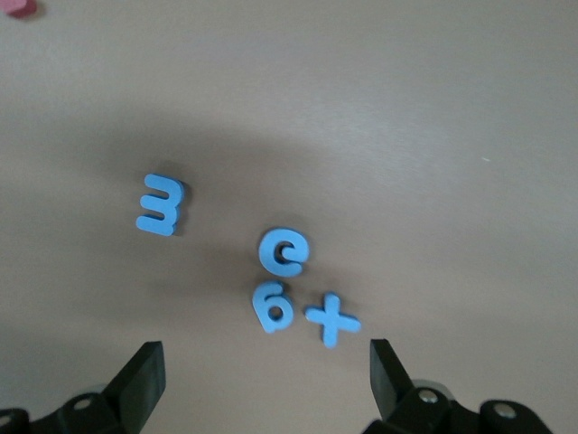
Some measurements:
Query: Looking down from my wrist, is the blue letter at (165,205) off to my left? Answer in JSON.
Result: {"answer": true}
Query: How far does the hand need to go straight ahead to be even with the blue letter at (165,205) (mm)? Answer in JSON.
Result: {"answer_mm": 66}
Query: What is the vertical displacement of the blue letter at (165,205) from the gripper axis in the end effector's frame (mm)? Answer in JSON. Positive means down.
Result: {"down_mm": -61}
